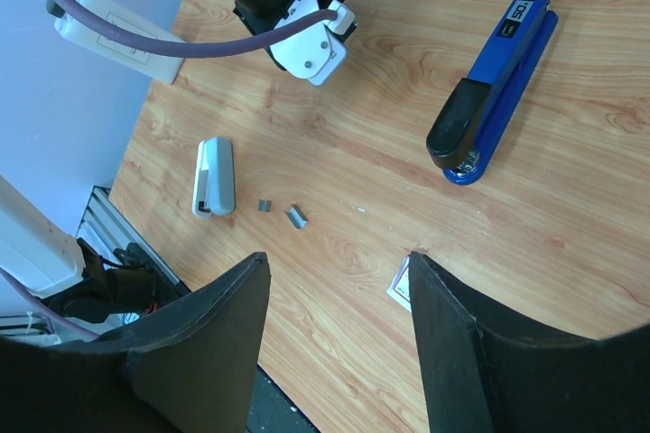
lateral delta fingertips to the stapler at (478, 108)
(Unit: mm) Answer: I'd say 107 millimetres to the right.
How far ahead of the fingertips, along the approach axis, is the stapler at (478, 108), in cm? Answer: Still 15.5 centimetres.
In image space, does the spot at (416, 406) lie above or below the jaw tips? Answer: The spot at (416, 406) appears below the jaw tips in the picture.
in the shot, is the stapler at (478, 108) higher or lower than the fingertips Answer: The stapler at (478, 108) is higher in the shot.
